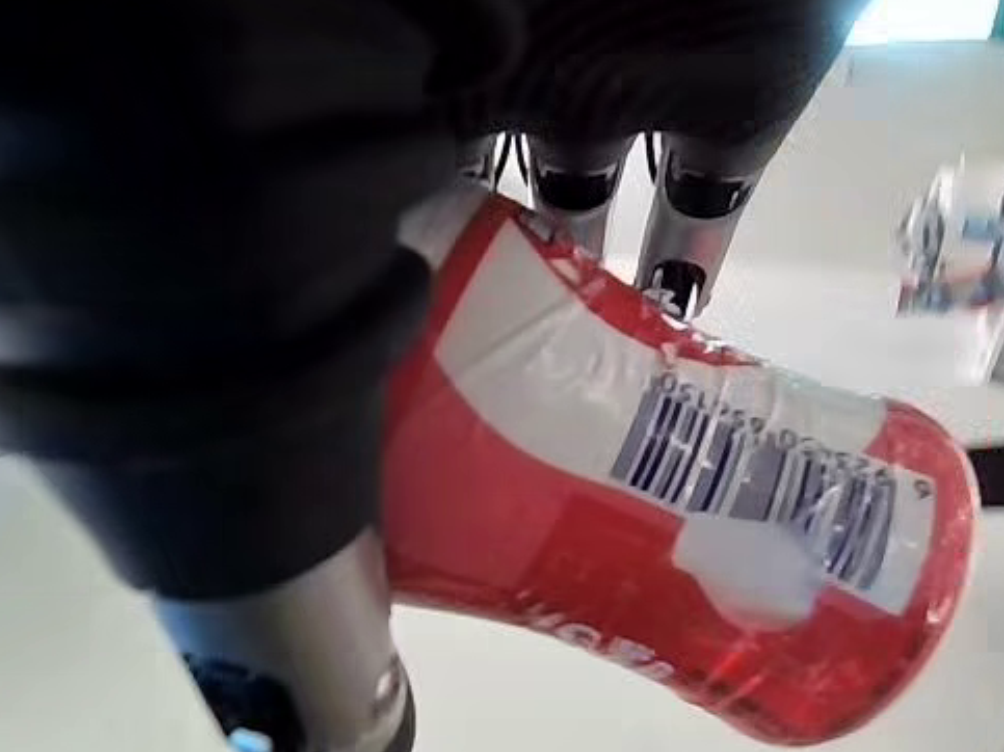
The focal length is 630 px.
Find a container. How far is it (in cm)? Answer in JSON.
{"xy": [655, 524], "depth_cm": 8.6}
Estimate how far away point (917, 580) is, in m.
0.09
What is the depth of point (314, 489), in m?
0.06
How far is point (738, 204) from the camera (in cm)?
13.2
